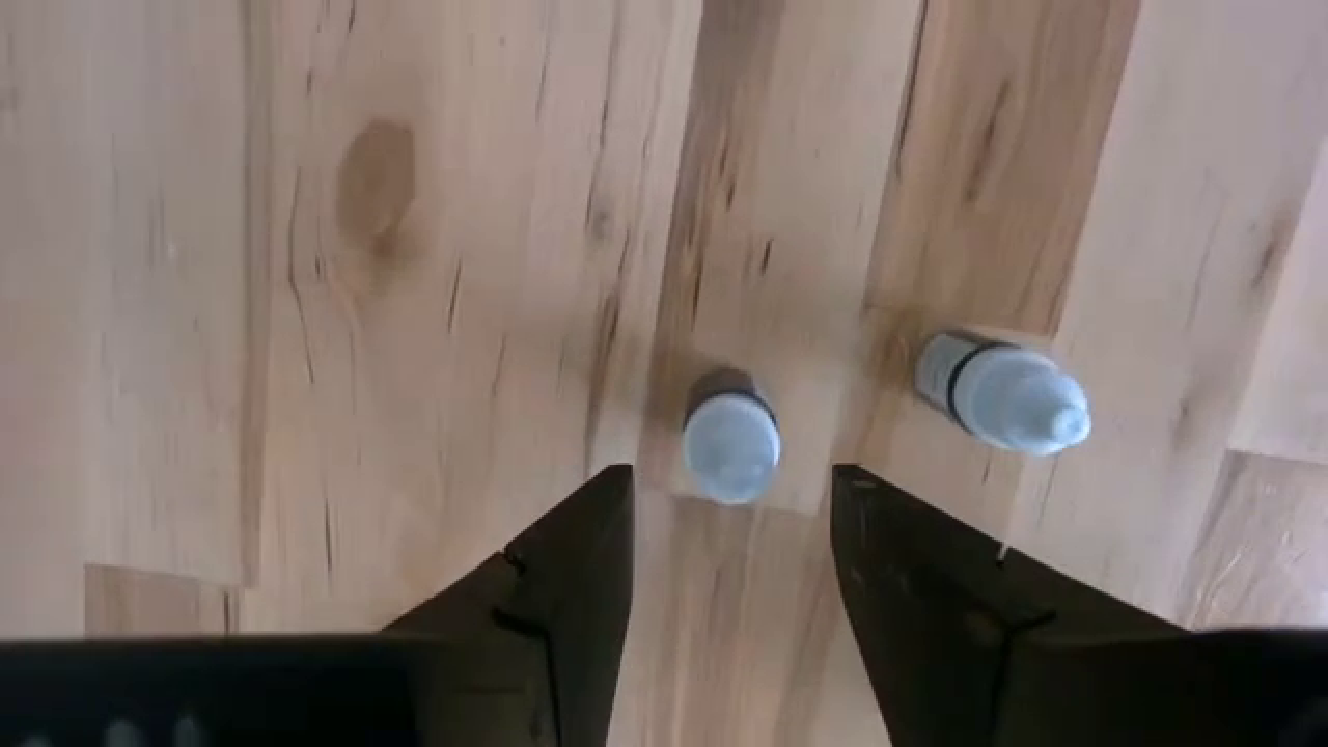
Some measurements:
**Question:** Before the grasp: does the bottle at (984, 380) fit within a 1.5 in grip aperture?
**Answer:** yes

**Question:** Tell me the distance between the camera and the white cap at (731, 432).
**Answer:** 5 in

**Question:** What's the camera's distance to the bottle at (984, 380)?
**Answer:** 5 in

